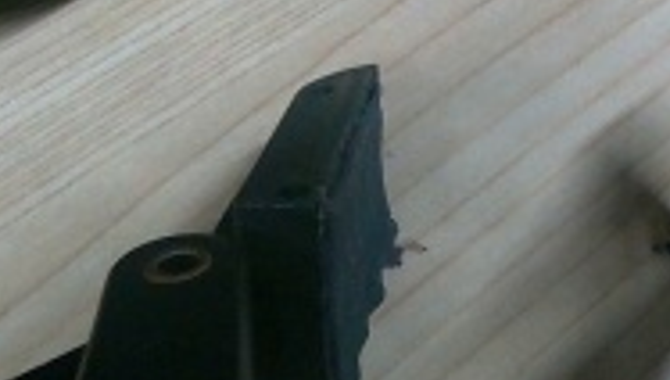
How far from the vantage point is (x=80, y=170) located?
12.0 cm

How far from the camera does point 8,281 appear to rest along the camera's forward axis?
11.5 centimetres

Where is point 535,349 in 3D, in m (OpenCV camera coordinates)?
(0.026, 0.021, 0.101)

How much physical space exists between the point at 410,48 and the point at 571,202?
35mm

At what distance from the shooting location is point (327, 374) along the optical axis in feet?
0.259

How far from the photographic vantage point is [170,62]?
12.5 cm

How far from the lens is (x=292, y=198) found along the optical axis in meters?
0.075

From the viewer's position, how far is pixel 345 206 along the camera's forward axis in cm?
7.9

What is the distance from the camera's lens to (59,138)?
12.3 centimetres

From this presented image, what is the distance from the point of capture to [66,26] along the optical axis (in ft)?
0.426

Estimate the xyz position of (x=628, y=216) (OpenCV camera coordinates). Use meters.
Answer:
(0.041, 0.004, 0.106)

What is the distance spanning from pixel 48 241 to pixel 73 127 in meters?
0.018

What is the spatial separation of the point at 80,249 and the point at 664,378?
0.264 feet

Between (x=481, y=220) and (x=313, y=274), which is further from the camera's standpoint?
(x=481, y=220)

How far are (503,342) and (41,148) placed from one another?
2.86 inches

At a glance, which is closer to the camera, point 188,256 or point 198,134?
point 188,256

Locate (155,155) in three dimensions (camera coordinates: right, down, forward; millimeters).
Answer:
(-25, -5, 119)

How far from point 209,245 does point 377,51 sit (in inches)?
2.18

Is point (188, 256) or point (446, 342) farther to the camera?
point (446, 342)

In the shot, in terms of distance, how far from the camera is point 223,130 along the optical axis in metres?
0.119
